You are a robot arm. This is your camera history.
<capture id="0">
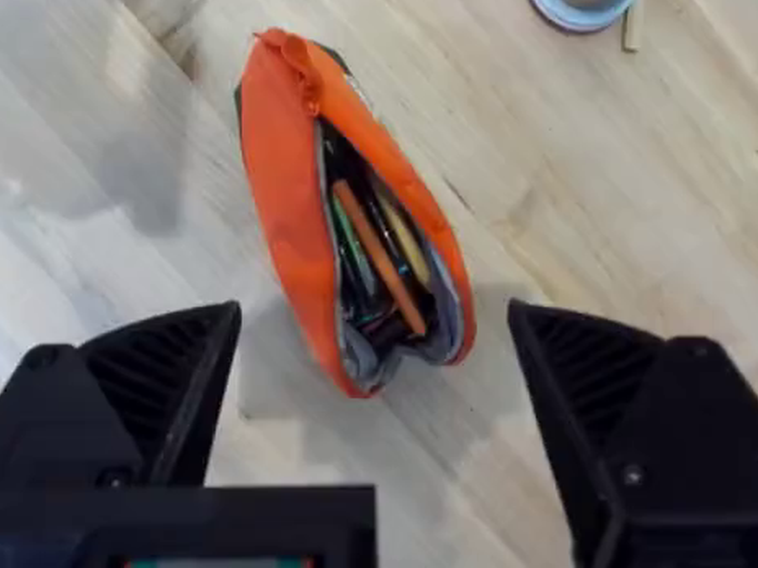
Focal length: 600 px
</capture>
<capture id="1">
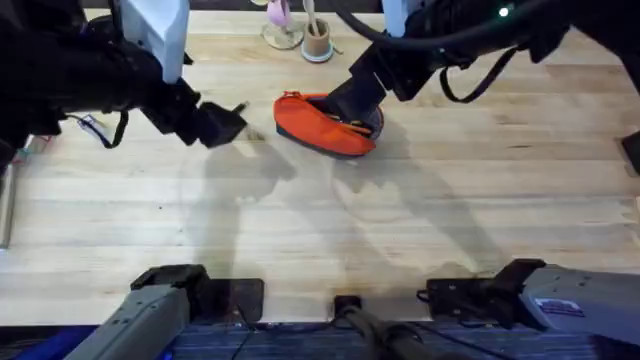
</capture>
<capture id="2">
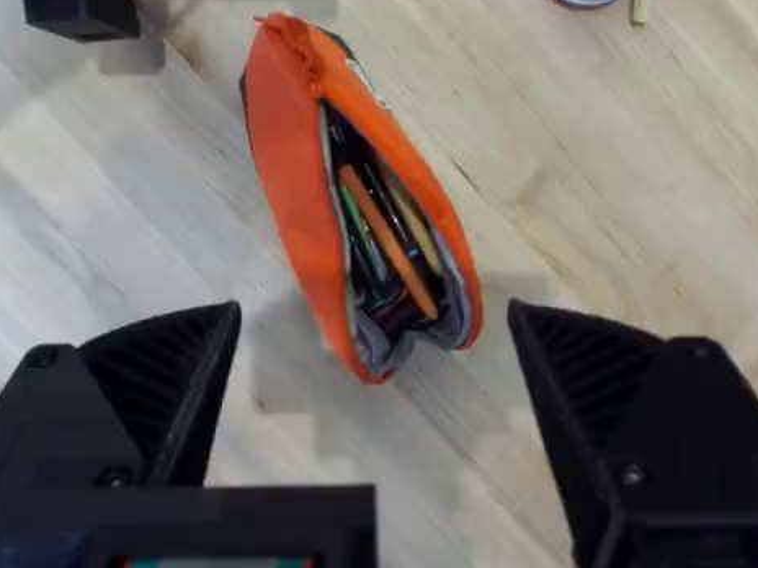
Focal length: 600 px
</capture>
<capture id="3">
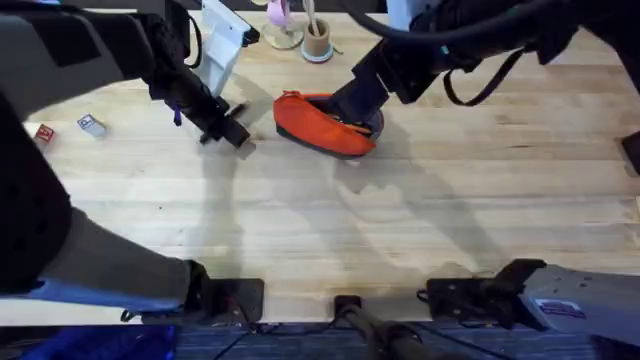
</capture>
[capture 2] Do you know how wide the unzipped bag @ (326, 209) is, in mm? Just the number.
95
